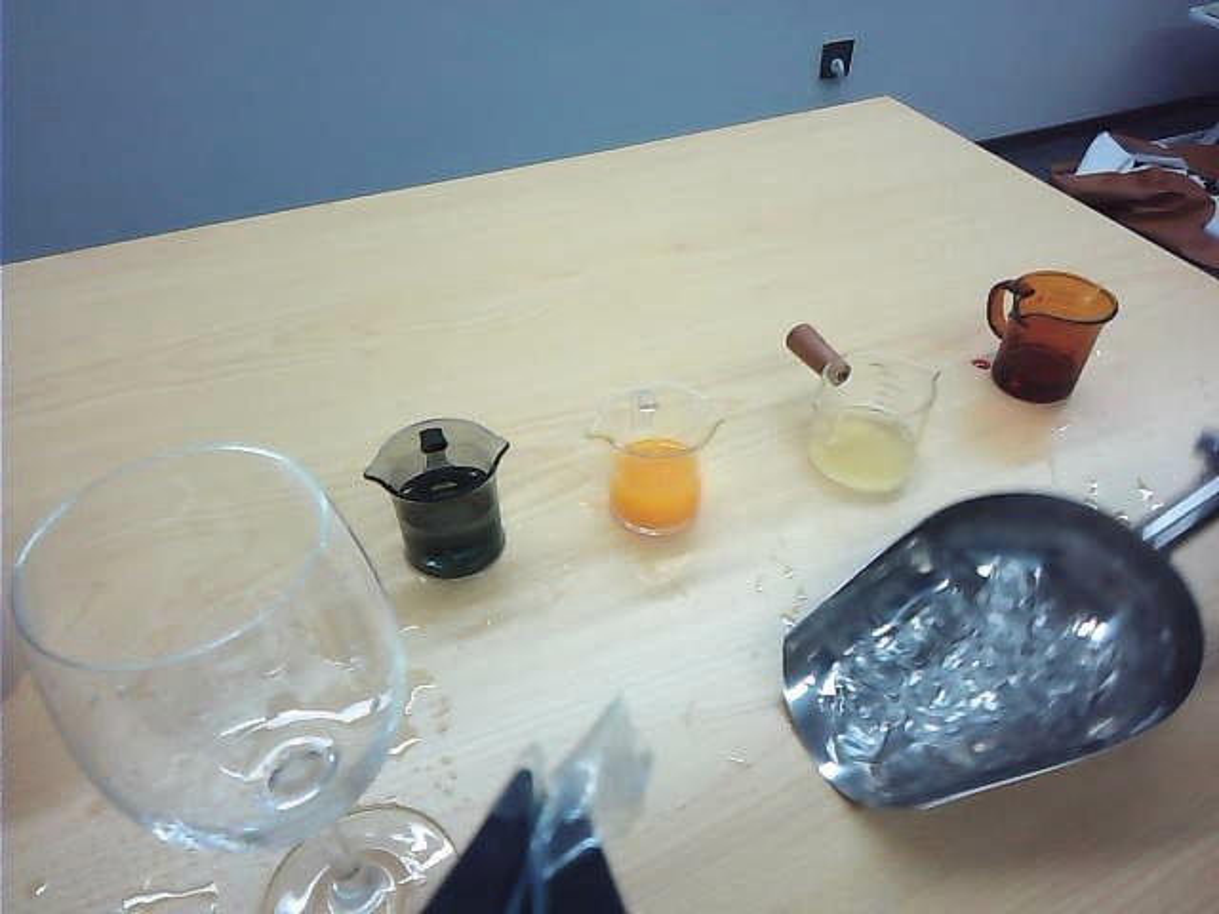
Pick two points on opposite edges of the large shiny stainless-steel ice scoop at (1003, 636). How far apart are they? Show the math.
True size ≈ 16.9 cm
Edges: (786, 703), (1182, 582)
Size in the image = sqrt((1182 - 786)^2 + (703 - 582)^2) = 414 px
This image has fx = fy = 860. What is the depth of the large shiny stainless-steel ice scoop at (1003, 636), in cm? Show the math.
Distance = focal length * true size / size in the image = 860 * 16.9 / 414 = 35.1 cm
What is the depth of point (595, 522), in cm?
46.3
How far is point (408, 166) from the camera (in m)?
1.75
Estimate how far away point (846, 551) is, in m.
0.45
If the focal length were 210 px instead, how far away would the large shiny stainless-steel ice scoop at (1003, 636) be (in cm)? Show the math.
Distance = focal length * true size / size in the image = 210 * 16.9 / 414 = 8.6 cm
